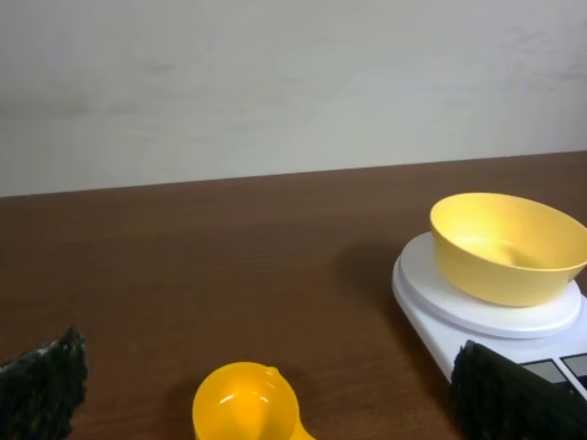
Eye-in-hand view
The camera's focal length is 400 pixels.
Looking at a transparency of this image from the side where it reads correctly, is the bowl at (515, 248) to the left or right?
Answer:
Right
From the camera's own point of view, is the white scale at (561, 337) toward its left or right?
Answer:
Right
